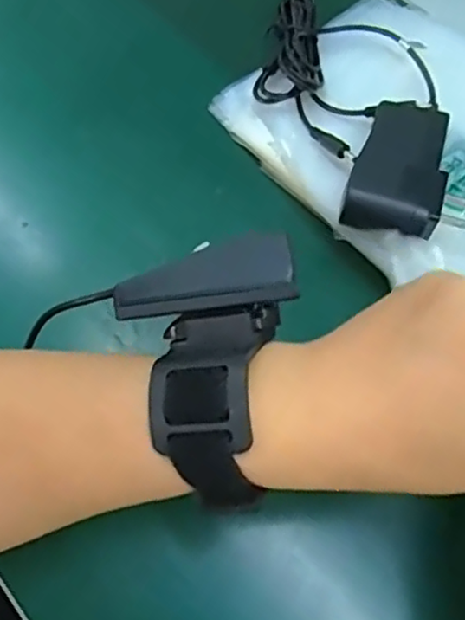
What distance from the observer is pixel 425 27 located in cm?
40.2

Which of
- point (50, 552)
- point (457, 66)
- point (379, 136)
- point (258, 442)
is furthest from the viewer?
point (457, 66)

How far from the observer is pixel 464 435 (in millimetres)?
193

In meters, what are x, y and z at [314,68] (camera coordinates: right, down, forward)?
(0.049, -0.145, 0.377)

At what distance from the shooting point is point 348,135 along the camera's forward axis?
1.168 ft

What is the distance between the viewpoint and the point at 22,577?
0.29 metres

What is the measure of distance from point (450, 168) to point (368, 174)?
62mm

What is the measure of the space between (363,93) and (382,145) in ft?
0.23

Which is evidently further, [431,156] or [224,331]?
[431,156]

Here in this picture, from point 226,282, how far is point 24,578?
162 mm

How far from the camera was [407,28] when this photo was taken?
0.40 meters

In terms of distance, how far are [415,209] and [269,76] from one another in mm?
134

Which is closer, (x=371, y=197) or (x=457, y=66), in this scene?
(x=371, y=197)

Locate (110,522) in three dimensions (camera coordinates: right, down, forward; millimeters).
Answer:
(-60, 102, 319)

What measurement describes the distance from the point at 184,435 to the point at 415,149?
7.56 inches

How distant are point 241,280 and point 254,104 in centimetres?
17.1

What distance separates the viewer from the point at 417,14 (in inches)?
16.06

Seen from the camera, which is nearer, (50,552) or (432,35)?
(50,552)

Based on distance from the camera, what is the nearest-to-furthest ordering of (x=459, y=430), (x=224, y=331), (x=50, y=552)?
1. (x=459, y=430)
2. (x=224, y=331)
3. (x=50, y=552)

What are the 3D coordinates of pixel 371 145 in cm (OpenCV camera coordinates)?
(7.0, -8.4, 32.7)

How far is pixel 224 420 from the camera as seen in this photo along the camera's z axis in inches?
8.43

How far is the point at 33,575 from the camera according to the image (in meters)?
0.29

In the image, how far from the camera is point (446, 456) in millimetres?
196
